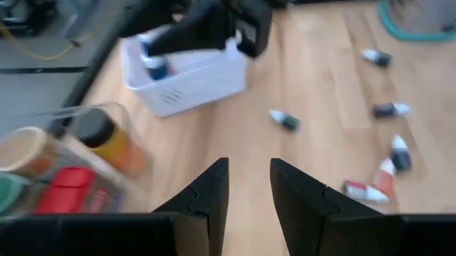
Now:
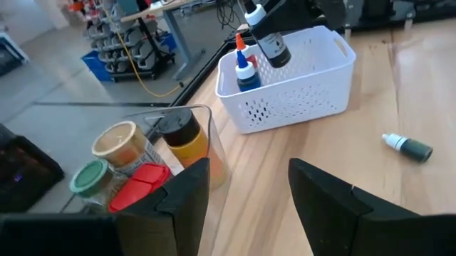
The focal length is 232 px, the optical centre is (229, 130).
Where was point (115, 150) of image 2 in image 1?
[24, 163]
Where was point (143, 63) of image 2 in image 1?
[10, 14]
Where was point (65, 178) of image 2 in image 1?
out of view
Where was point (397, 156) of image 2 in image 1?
[280, 127]
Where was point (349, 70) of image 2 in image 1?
[243, 60]
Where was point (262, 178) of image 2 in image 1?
[181, 157]
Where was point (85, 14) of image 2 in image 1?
out of view
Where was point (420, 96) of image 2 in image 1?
[295, 75]
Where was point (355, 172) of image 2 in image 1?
[252, 143]
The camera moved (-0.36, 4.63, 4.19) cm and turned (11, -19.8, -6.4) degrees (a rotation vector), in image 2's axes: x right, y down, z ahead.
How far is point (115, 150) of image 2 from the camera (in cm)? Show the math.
Same point in image 1: (24, 163)
Lens distortion: small
Corrected for the turn = (24, 163) rotated by (-11, 19.8, 6.4) degrees = (129, 183)
Disparity in y = 183 − 150 = 33 px
Pixels from centre = 183 − 130 = 53 px
Depth = (focal length × move down − pixels from centre × move ahead) ÷ disparity = (232 × 4.63 − 53 × 4.19) ÷ 33 = (1074.16 − 222.07) ÷ 33 = 852.09 ÷ 33 = 25.8 cm
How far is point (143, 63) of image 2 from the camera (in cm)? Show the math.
Same point in image 1: (10, 14)
Lens distortion: small
Corrected for the turn = (10, 14) rotated by (-11, 19.8, 6.4) degrees = (144, 68)
Disparity in y = 68 − 63 = 5 px, too small to triangulate
Estimated depth ≈ 279.4 cm
